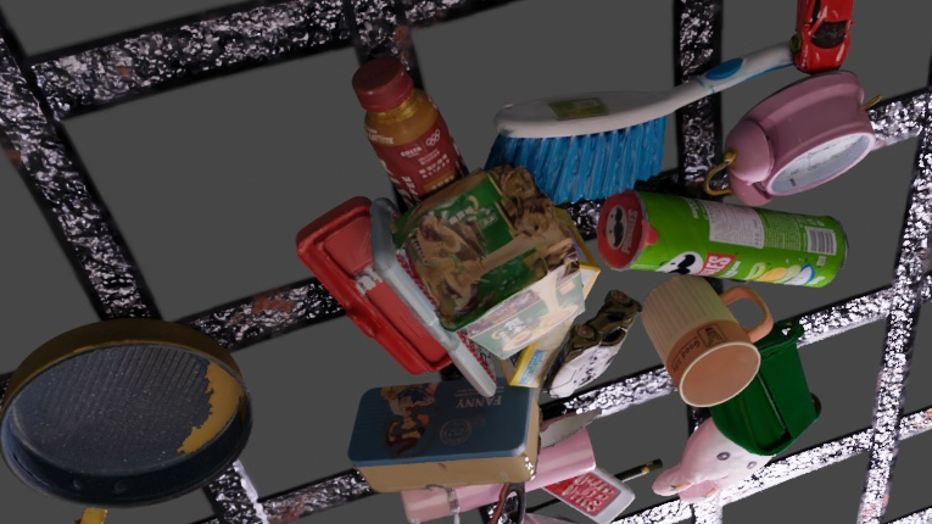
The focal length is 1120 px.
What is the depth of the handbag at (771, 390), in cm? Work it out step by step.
Edges: (802, 326), (724, 436)
True size across the view: about 14.4 cm
Apparent size = sqrt((802 - 724)^2 + (436 - 326)^2) = 135 px
Depth = focal length * true size / apparent size = 1120 * 14.4 / 135 = 119.5 cm
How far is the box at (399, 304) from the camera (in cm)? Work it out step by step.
Edges: (357, 196), (487, 396)
True size across the view: about 20.0 cm
Apparent size = sqrt((487 - 357)^2 + (396 - 196)^2) = 239 px
Depth = focal length * true size / apparent size = 1120 * 20.0 / 239 = 93.7 cm
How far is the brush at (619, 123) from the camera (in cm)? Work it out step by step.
Edges: (495, 129), (793, 62)
True size across the view: about 25.1 cm
Apparent size = sqrt((793 - 495)^2 + (129 - 62)^2) = 305 px
Depth = focal length * true size / apparent size = 1120 * 25.1 / 305 = 92.2 cm
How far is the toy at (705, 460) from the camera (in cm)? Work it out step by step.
Edges: (713, 420), (655, 494)
True size across the view: about 10.8 cm
Apparent size = sqrt((713 - 655)^2 + (494 - 420)^2) = 94 px
Depth = focal length * true size / apparent size = 1120 * 10.8 / 94 = 128.7 cm
